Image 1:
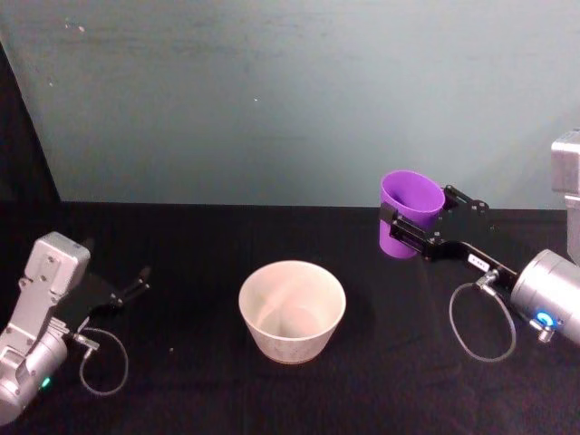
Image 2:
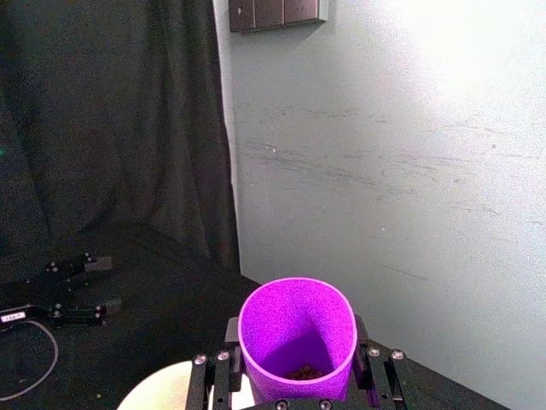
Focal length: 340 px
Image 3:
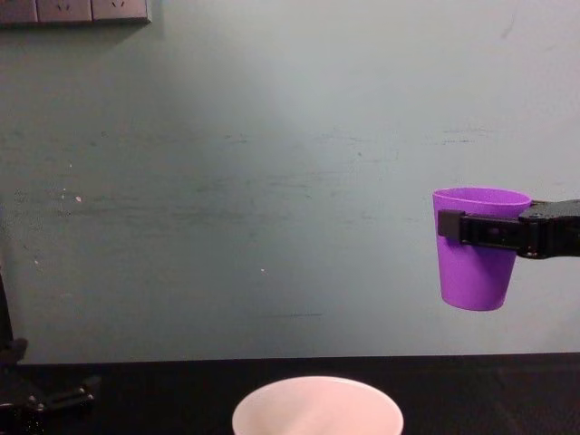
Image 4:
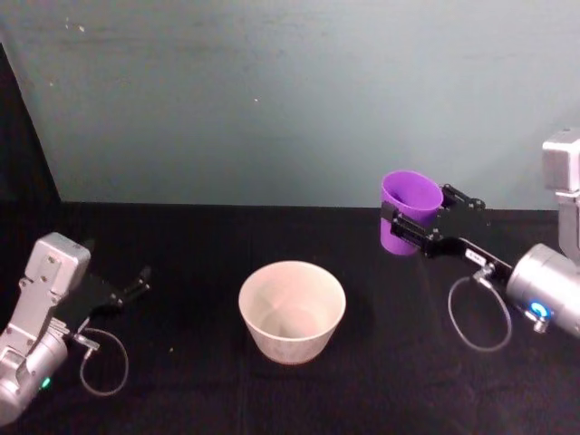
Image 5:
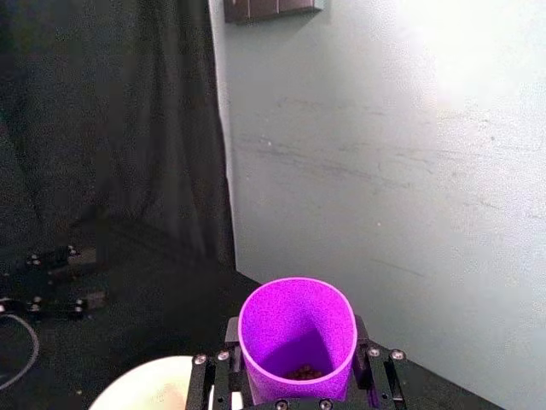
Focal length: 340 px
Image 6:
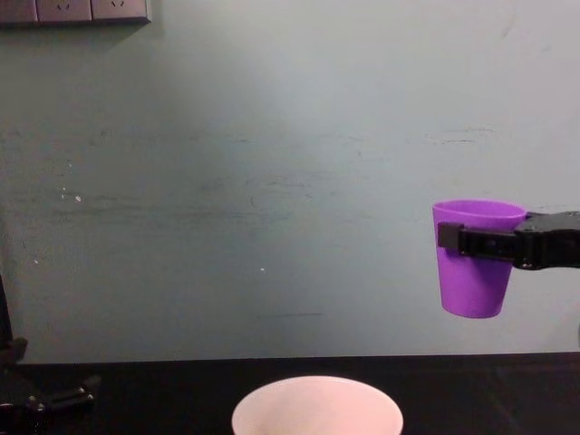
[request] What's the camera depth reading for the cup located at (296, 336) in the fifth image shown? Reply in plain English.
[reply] The z-distance from the camera to the cup located at (296, 336) in the fifth image shown is 16.9 centimetres.
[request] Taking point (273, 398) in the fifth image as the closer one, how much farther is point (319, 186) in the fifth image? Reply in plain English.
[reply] Depth-wise, point (319, 186) in the fifth image exceeds point (273, 398) in the fifth image by 67.7 centimetres.
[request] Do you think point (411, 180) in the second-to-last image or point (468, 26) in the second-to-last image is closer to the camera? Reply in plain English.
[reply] Comparing how far point (411, 180) in the second-to-last image and point (468, 26) in the second-to-last image are from the camera, the nearer is point (468, 26) in the second-to-last image.
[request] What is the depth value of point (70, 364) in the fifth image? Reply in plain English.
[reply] In camera coordinates, point (70, 364) in the fifth image has a depth of 43.0 centimetres.
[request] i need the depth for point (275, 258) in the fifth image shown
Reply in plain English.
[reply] The distance between the camera and point (275, 258) in the fifth image shown comes out to 98.7 centimetres.
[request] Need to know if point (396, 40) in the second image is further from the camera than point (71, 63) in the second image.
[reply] no
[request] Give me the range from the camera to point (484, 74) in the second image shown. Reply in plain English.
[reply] Along the camera's viewing axis, point (484, 74) in the second image shown is 55.0 centimetres out.
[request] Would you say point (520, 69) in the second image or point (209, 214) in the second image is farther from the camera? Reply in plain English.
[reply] In terms of distance to the camera, between point (520, 69) in the second image and point (209, 214) in the second image the larger belongs to point (209, 214) in the second image.
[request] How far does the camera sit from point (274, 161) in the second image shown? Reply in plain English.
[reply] The distance from the camera to point (274, 161) in the second image shown is 90.5 centimetres.
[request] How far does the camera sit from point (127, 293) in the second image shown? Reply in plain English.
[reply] The estimated depth of point (127, 293) in the second image shown from the camera is 59.9 centimetres.
